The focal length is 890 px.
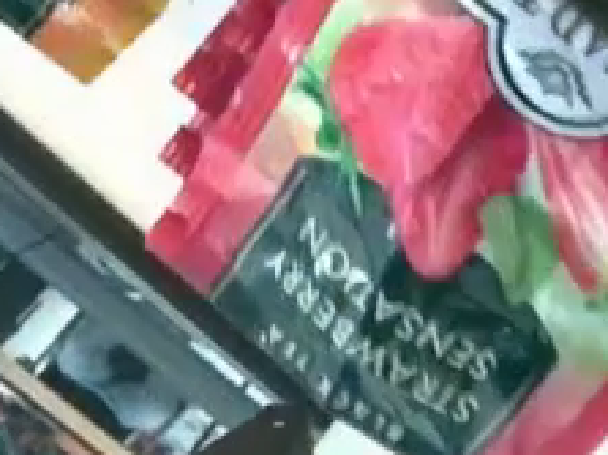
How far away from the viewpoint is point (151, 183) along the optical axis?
0.411 meters

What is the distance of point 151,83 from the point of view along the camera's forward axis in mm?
318

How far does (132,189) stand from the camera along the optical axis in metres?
0.435

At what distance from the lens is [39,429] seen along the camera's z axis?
2.721m

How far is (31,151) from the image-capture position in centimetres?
47.1
